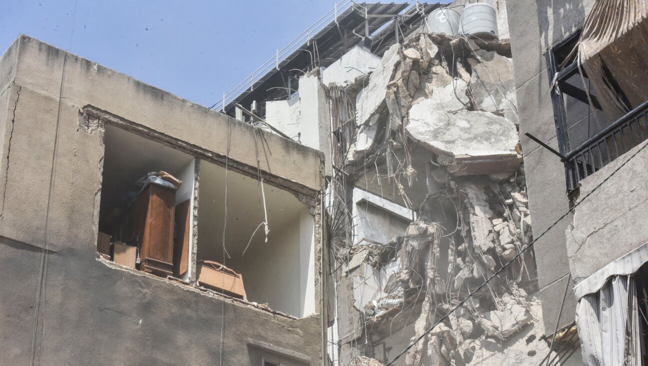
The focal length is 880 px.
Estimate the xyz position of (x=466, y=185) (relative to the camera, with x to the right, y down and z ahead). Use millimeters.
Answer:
(3090, 49, 19078)

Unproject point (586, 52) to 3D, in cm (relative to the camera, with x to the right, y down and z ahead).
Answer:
(287, -143, 965)

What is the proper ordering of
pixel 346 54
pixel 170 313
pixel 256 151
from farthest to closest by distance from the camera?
pixel 346 54, pixel 256 151, pixel 170 313

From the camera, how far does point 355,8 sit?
86.9 feet

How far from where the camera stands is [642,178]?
27.4ft

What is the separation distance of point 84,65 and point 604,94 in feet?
19.3

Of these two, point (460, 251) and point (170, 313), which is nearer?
point (170, 313)

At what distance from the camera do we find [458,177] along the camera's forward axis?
63.1 feet

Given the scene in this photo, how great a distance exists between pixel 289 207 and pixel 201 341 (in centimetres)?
277

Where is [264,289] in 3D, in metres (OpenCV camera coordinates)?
(-0.81, 1.45, 12.02)

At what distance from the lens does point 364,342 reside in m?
19.7

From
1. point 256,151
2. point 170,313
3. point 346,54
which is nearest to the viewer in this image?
point 170,313

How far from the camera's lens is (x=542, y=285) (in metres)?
9.75

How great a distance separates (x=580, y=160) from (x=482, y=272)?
8.60m

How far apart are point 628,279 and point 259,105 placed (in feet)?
67.5

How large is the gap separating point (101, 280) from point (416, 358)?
32.6 ft

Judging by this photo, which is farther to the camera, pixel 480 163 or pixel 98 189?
pixel 480 163

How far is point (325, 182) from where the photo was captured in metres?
12.2

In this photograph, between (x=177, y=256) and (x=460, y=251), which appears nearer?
(x=177, y=256)

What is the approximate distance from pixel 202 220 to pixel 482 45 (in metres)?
11.0

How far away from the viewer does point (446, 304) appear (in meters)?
18.2

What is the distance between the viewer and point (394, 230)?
21.5 metres

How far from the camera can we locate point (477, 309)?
1773 centimetres
